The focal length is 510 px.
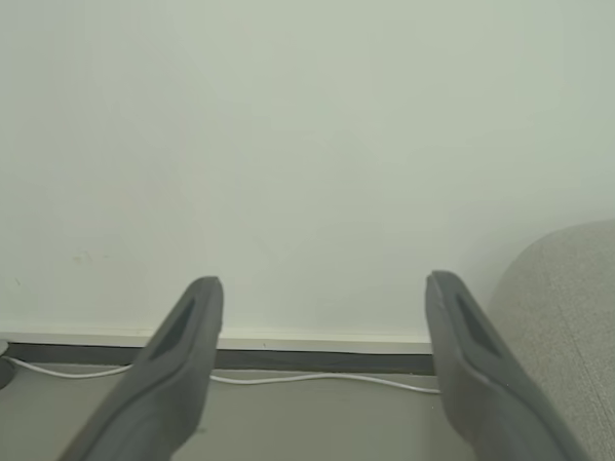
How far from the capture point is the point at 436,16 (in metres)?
0.52

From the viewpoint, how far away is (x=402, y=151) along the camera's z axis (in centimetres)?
60.6

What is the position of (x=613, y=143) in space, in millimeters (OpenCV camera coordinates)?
(344, -99, 563)

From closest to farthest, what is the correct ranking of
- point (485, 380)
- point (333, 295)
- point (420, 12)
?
point (485, 380) < point (420, 12) < point (333, 295)

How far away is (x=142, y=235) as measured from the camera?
0.73m

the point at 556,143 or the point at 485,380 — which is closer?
the point at 485,380

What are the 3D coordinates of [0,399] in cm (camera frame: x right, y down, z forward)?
(-51.0, 28.0, 82.8)

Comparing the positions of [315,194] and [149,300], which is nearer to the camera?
[315,194]

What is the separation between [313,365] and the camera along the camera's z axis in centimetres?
80.5

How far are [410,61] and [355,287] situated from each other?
1.052 feet

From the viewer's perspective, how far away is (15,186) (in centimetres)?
71.6

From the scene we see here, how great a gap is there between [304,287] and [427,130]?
0.29m

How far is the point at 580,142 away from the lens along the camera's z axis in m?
0.57

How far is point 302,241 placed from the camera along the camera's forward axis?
27.42 inches

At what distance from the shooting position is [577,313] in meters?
0.36

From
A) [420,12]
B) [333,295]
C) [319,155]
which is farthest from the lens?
[333,295]

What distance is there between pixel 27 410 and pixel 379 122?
2.316 ft

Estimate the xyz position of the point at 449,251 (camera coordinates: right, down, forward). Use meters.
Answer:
(0.187, 0.027, 0.670)

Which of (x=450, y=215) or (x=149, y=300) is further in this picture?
(x=149, y=300)

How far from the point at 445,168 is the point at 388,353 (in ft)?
1.01

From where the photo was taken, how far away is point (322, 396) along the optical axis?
2.520ft

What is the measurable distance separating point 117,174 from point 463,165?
0.45 metres

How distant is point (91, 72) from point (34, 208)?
242mm
